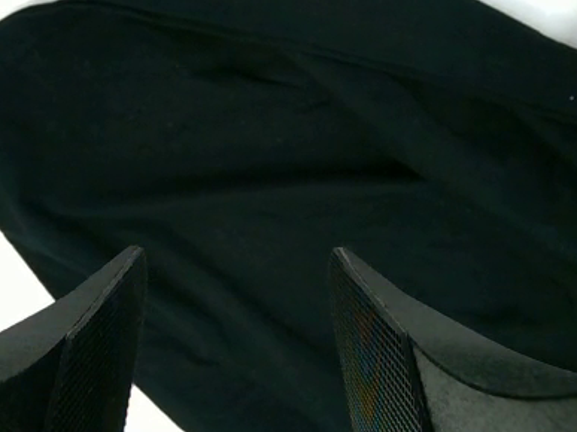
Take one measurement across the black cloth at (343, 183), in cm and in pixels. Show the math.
Actual span ≈ 29.2 cm
Opposite edges: (151, 396), (498, 12)
Span in pixels = √((498 − 151)² + (396 − 12)²) = 518 px
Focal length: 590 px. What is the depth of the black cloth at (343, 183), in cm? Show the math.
Distance = focal length × actual span ÷ span in pixels = 590 × 29.2 ÷ 518 = 33.3 cm
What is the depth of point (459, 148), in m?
0.307
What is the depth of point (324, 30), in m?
0.296
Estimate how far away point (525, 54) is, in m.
0.312
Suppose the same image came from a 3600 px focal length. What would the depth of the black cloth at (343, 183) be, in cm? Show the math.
Distance = focal length × actual span ÷ span in pixels = 3600 × 29.2 ÷ 518 = 202.9 cm
